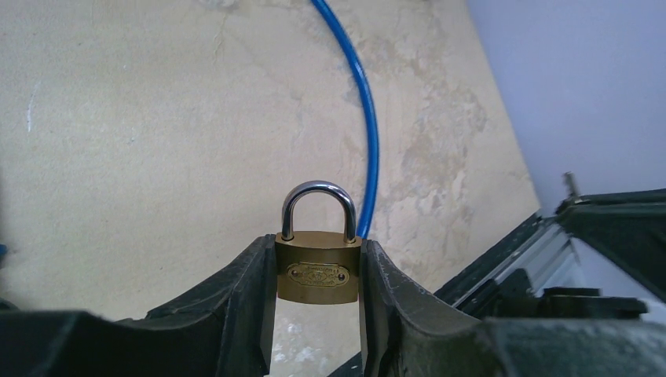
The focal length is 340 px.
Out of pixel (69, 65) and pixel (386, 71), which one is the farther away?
pixel (386, 71)
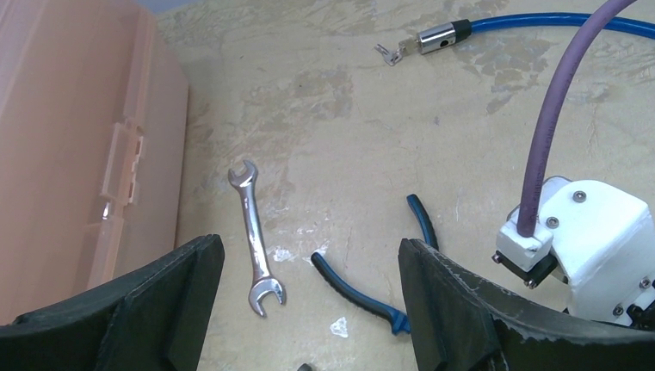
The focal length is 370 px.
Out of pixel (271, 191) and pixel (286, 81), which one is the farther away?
pixel (286, 81)
